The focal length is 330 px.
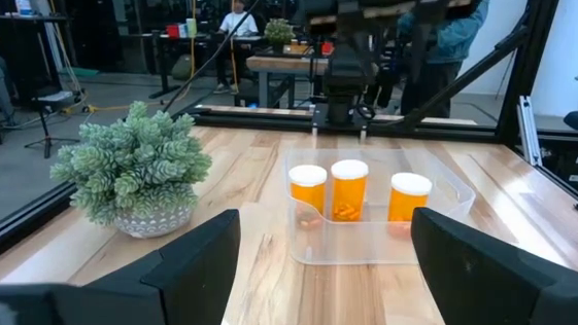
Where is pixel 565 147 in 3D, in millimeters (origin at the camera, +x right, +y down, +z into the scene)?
(588, -32, 685)

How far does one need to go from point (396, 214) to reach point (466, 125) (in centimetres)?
51.2

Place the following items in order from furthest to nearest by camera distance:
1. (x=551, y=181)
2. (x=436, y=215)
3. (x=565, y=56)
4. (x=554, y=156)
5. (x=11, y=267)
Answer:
(x=565, y=56), (x=554, y=156), (x=551, y=181), (x=11, y=267), (x=436, y=215)

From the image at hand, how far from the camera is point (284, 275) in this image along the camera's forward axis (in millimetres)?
348

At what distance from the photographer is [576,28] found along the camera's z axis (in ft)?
9.82

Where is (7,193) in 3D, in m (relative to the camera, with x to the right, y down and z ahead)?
(-1.957, 0.219, 2.356)

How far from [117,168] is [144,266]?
1.037 ft

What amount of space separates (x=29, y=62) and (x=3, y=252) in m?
3.90

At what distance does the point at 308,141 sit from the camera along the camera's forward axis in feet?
2.39

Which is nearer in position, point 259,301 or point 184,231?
point 259,301

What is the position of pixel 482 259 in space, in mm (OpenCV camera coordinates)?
(41, 21, 69)

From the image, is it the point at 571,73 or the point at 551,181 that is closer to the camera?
the point at 551,181

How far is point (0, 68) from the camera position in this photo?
3.12 meters

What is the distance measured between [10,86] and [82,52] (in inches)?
40.71

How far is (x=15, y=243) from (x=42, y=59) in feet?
12.95

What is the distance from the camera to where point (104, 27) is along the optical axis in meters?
4.19

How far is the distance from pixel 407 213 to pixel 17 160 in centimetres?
348.0

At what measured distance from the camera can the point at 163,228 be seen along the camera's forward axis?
38.8 cm

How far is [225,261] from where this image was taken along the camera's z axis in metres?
0.09

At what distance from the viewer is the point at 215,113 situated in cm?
88.1

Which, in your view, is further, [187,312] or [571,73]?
[571,73]

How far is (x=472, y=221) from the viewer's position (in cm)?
44.4

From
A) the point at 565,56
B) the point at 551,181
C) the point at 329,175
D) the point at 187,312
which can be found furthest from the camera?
the point at 565,56
